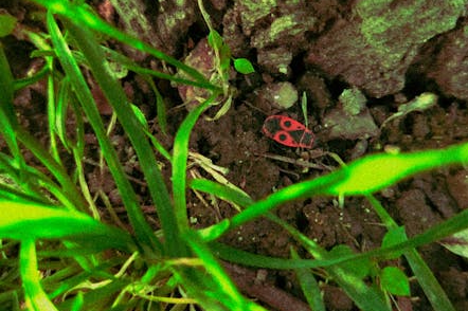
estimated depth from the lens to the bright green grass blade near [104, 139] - 0.107 m.
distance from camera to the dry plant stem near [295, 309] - 0.118 m.
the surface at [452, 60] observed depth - 0.130 m.
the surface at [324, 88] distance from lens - 0.134 m.
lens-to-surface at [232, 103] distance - 0.135 m.
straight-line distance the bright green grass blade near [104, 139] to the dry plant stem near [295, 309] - 0.044 m.
